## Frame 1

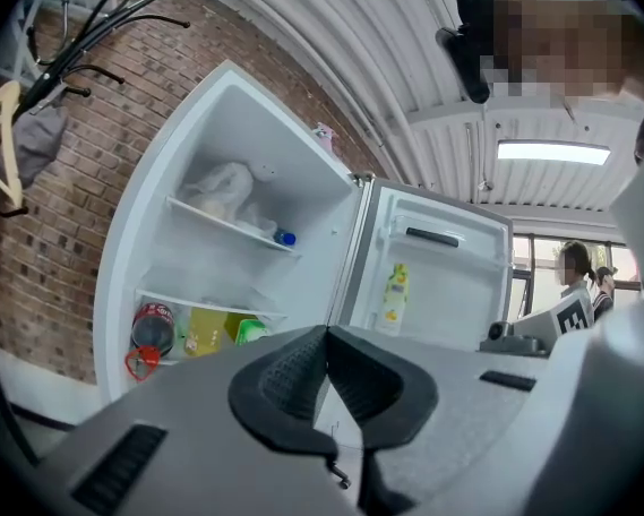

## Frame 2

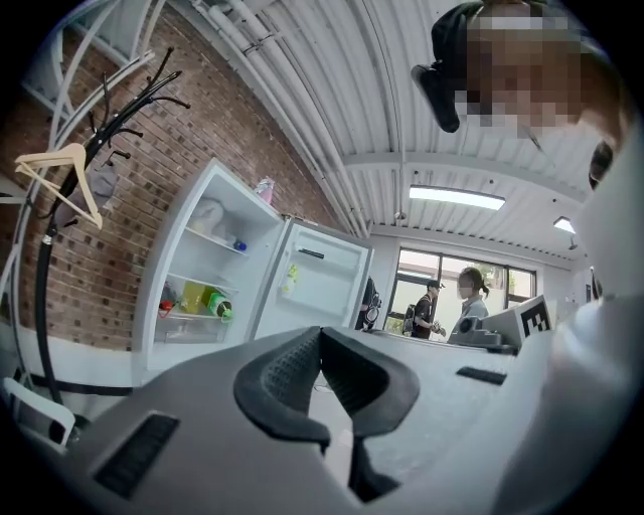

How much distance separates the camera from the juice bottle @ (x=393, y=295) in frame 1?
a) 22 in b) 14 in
b
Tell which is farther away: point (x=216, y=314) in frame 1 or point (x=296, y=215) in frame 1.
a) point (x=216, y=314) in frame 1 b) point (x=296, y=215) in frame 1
b
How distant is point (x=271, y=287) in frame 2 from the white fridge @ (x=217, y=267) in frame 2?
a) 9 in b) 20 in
b
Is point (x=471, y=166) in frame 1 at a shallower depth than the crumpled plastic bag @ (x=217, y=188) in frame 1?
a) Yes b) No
b
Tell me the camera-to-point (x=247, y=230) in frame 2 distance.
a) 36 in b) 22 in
a
